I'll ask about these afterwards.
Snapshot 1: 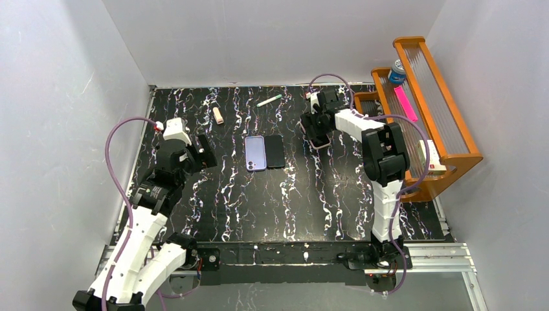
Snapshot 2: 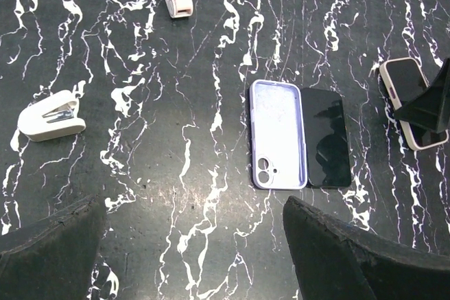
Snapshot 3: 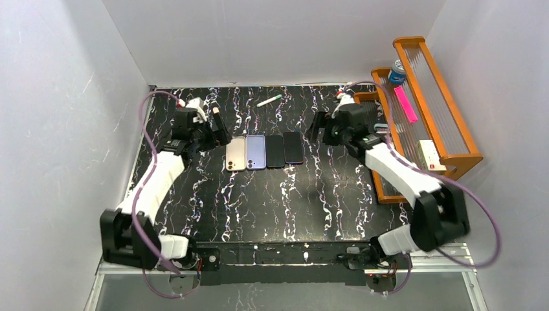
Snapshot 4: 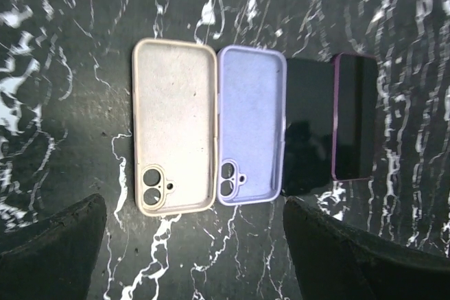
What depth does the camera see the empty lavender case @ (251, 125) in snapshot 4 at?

Approximately 29.7 cm.

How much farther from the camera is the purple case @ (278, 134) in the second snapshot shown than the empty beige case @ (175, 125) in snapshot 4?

13.9 cm.

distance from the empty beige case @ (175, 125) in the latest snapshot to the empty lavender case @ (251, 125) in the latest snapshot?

Approximately 8.0 cm.

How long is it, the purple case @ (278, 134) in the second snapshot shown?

Approximately 15.3 cm.

